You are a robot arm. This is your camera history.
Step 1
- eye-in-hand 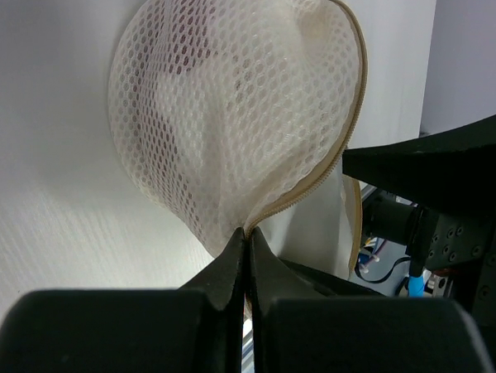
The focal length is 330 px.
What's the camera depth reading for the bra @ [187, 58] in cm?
14.2 cm.

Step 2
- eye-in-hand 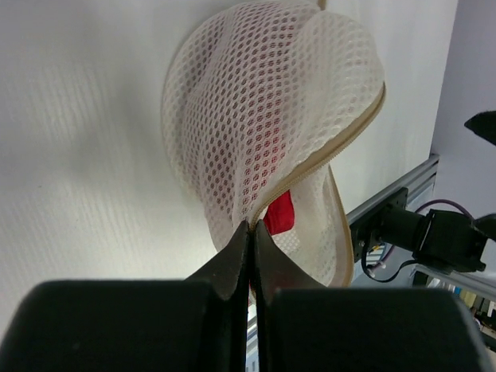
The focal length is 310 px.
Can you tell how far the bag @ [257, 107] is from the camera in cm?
15.6 cm.

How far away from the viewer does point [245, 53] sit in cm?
16.9 cm.

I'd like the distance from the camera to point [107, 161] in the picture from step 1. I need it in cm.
19.0 cm.

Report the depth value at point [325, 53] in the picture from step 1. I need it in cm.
13.7 cm.

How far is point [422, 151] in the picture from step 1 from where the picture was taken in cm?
16.1 cm.

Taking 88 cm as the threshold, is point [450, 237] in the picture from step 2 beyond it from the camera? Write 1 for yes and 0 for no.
0

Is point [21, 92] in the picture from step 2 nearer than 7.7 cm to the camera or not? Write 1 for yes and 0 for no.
0

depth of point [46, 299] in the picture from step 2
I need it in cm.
3.4 cm.

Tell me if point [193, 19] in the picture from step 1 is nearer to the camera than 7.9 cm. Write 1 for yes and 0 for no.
0

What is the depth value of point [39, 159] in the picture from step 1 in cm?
16.4 cm.

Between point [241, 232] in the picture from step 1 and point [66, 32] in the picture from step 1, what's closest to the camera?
Point [241, 232] in the picture from step 1.

